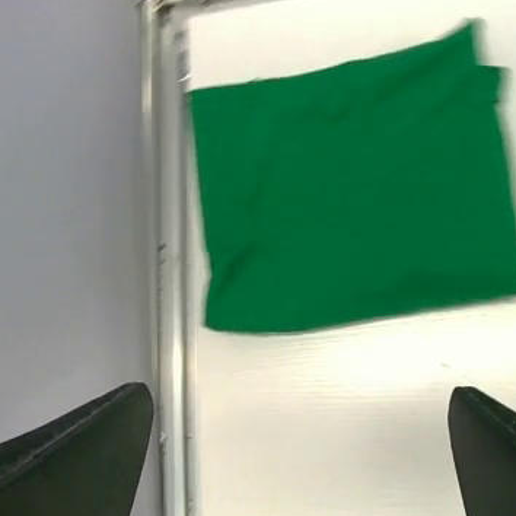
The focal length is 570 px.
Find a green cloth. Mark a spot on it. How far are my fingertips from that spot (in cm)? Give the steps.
Where the fingertips would meet: pixel (299, 396), depth ≈ 14.9 cm
Green cloth: pixel (357, 180), depth ≈ 42.5 cm
Ahead = object depth - fingertip depth = 42.5 - 14.9 = 27.6 cm
Right of the fingertips ≈ 3.4 cm
Down from the fingertips ≈ -13.0 cm
Straight-line distance = √(ahead² + right² + down²) = √(27.6² + 3.4² + (-13.0)²) = 30.7 cm
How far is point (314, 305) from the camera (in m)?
0.430
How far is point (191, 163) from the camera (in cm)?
47.6
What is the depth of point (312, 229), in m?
0.429
